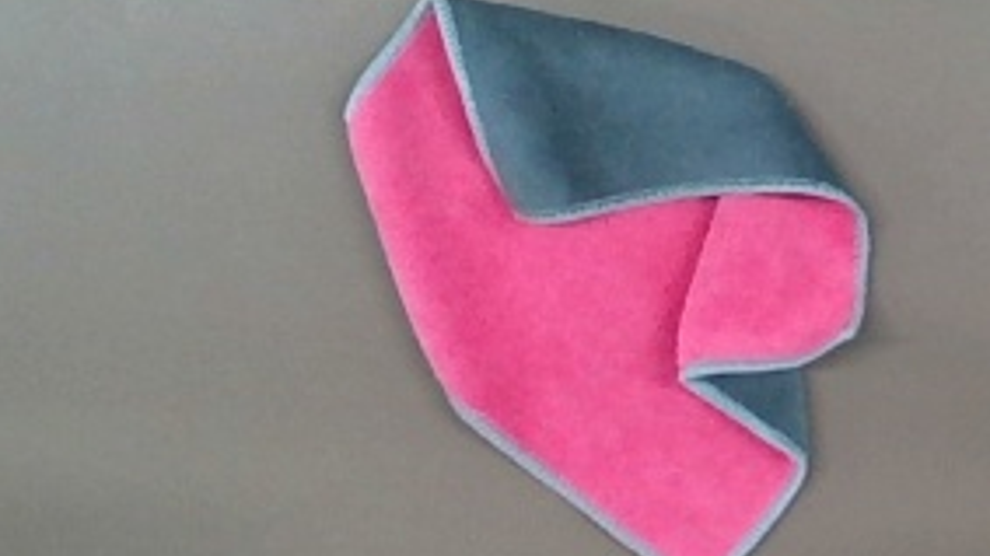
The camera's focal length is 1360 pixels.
will need to grip the towel, how wide is it
I need it in cm.
Answer: Approx. 21.9 centimetres.
what depth is the towel at
I need it in cm.
Answer: Approx. 55.6 centimetres.
